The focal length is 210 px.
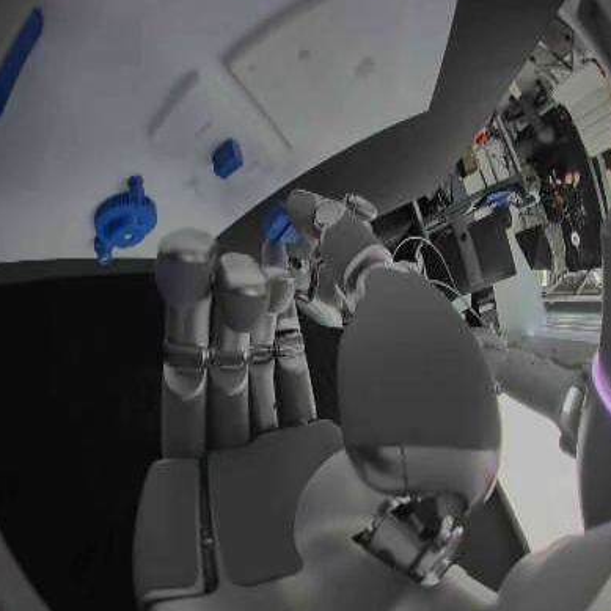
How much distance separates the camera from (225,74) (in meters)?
0.092

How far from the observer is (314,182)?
0.910 ft

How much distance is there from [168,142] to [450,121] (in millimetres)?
336

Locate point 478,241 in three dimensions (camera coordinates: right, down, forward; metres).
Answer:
(0.929, -0.276, 0.888)

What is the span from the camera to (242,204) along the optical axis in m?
0.253

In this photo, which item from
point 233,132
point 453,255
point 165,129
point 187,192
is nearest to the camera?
point 165,129

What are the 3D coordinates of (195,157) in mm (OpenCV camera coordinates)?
(-90, -95, 142)

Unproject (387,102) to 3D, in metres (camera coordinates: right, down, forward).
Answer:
(0.076, -0.155, 0.156)

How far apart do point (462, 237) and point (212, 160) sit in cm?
121.5

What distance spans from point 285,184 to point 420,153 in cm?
23.3

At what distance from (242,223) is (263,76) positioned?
0.217 m

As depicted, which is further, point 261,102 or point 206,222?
point 206,222

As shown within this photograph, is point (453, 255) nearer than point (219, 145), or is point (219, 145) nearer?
point (219, 145)

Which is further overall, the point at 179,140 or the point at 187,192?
the point at 187,192

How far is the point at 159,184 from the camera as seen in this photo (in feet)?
0.488

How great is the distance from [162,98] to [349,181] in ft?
0.933

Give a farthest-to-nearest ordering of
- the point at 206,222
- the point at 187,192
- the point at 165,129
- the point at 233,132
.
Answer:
1. the point at 206,222
2. the point at 187,192
3. the point at 233,132
4. the point at 165,129

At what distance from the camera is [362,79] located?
124 millimetres

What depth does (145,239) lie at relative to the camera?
0.675ft

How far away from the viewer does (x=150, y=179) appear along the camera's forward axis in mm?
138

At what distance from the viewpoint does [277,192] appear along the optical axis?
260mm

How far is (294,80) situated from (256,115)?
0.116 ft

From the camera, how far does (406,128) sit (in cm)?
21.2
